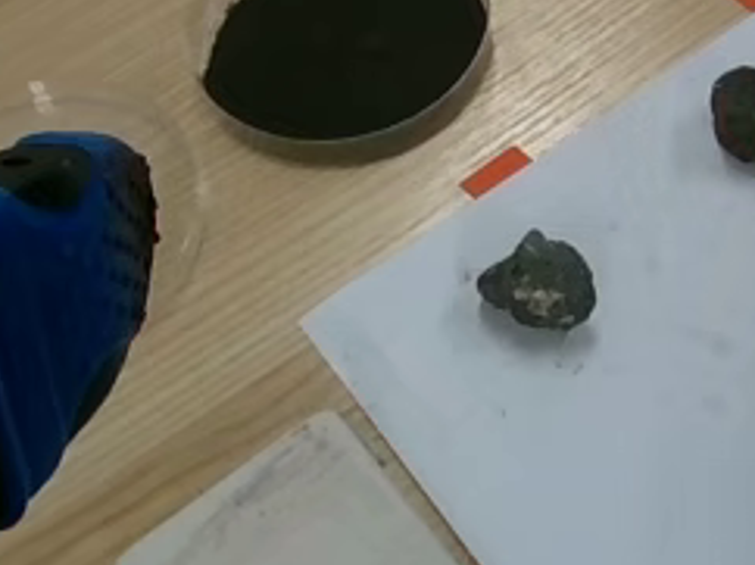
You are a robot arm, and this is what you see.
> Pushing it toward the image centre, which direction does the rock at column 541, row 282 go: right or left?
Left
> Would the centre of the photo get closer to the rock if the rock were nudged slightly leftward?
Yes
